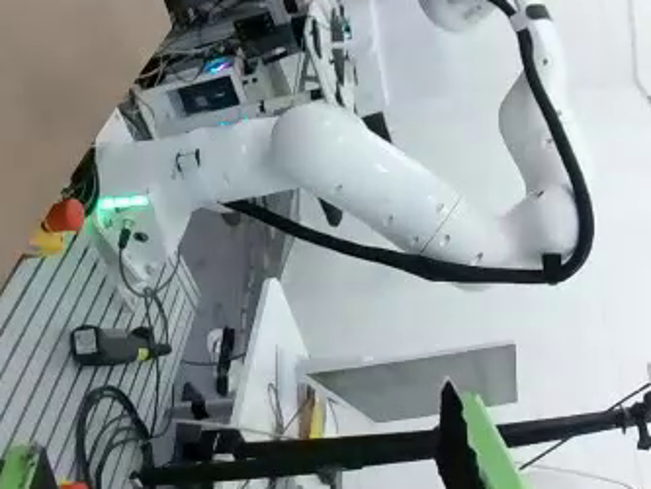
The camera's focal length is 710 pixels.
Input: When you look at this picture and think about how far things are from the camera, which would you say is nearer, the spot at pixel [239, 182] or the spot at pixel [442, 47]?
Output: The spot at pixel [239, 182]
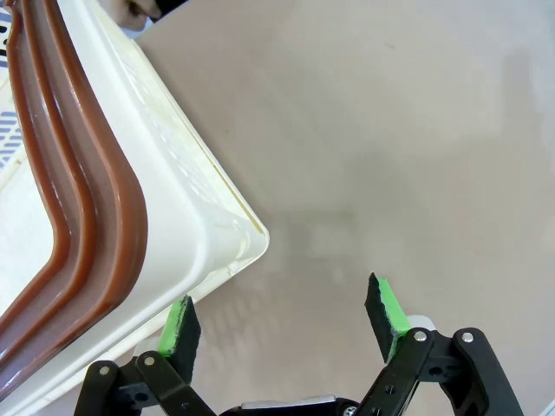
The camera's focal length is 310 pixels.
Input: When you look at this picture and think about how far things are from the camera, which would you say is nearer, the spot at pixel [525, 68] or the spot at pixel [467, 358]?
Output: The spot at pixel [467, 358]
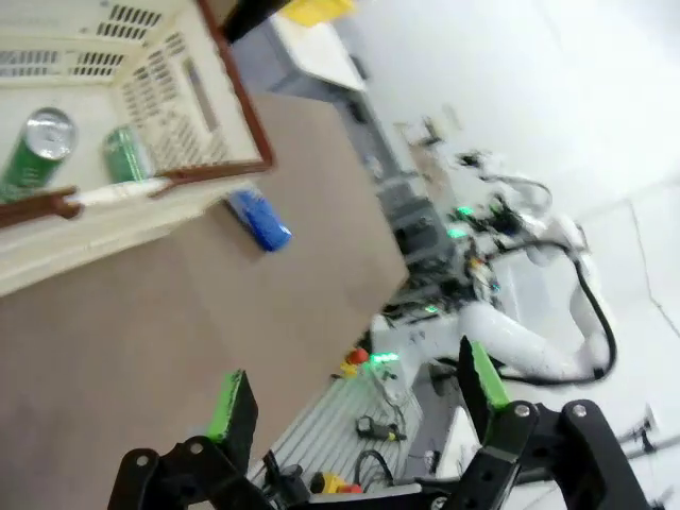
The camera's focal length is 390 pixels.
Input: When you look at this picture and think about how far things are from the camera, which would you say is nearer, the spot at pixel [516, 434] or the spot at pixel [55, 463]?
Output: The spot at pixel [516, 434]
